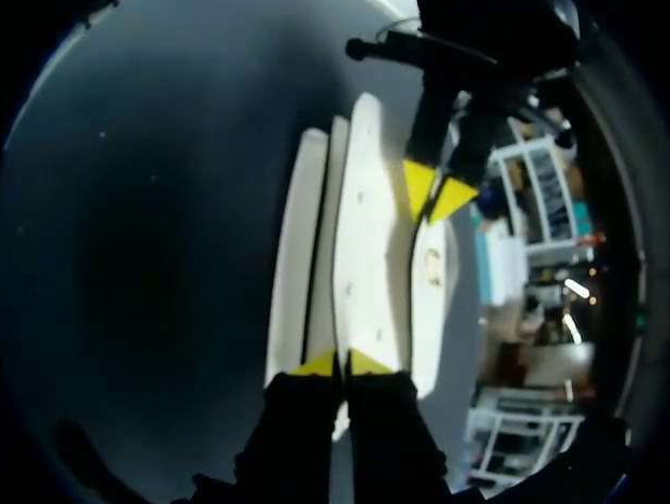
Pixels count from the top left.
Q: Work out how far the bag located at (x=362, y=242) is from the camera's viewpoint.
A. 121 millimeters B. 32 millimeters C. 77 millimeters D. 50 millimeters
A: A
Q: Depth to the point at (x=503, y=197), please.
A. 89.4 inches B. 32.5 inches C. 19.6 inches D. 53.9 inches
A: A
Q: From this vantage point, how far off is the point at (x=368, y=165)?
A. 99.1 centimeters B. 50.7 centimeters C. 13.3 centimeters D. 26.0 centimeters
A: C
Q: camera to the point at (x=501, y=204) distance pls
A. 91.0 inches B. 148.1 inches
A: A
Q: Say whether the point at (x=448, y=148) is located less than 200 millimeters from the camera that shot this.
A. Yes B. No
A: B
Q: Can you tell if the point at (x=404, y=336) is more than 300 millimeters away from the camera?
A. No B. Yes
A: A
